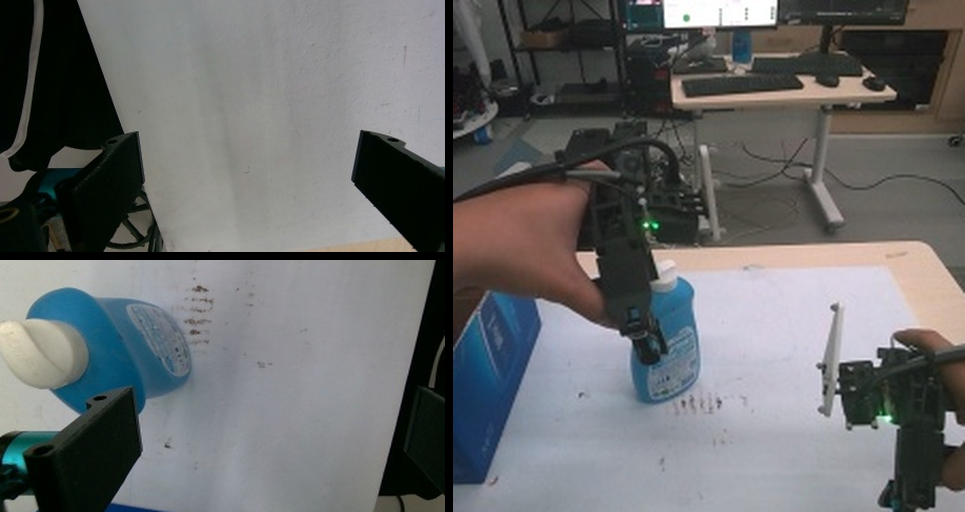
**Distance of the bottle near (122, 342) from the lens?**
17.0 centimetres

**Is the point at (26, 511) more in the foreground than the point at (206, 277)? Return a boolean.**
false

**What distance separates the bottle near (122, 342) from the point at (116, 270)?**
19.2 centimetres

**Please compute the straight-line distance between the point at (23, 266) and the point at (147, 505).**
30.4 centimetres

**Distance between the point at (26, 511) and the point at (221, 496) please**
24.4 centimetres

